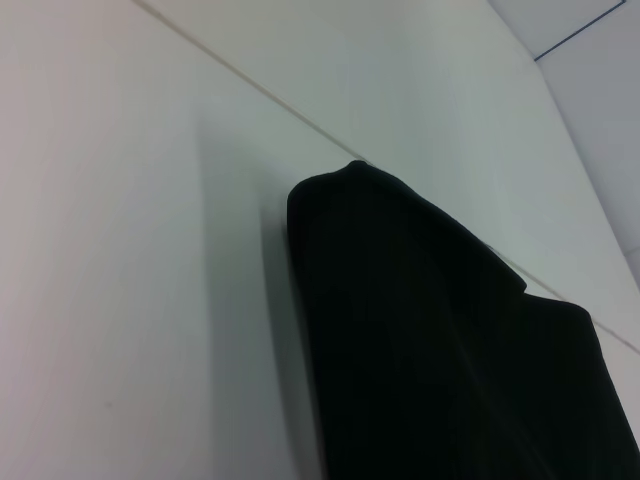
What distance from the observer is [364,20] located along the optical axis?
1.528ft

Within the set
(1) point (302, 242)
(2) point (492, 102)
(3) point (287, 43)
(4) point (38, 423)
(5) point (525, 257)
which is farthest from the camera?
(2) point (492, 102)

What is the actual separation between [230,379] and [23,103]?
0.354 ft

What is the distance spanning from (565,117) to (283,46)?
0.731 meters

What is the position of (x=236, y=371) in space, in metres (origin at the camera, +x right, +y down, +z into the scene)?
(-0.026, 0.043, 0.204)

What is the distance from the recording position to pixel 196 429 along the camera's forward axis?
0.181 m

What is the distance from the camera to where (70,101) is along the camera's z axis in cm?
20.3

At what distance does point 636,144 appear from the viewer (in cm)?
86.1

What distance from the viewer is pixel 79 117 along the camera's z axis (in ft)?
0.664

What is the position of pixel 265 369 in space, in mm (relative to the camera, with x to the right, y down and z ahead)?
(-17, 44, 214)

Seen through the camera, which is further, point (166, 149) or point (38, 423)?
point (166, 149)

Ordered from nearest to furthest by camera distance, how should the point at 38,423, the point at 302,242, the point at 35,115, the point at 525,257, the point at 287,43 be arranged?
the point at 38,423, the point at 35,115, the point at 302,242, the point at 287,43, the point at 525,257

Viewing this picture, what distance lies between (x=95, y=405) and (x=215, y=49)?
182 mm

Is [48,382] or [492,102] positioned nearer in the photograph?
[48,382]

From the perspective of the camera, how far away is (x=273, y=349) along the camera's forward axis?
0.729ft

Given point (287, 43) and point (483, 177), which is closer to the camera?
point (287, 43)

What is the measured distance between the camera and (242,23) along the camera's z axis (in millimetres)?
318

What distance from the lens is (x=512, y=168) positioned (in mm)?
598

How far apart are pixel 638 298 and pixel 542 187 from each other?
0.746 feet

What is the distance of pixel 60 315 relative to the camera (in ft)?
0.542

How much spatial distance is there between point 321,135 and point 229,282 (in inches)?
5.30

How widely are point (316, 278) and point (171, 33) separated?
0.407ft

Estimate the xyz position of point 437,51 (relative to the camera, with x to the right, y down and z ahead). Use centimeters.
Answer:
(11.8, -18.3, 58.4)
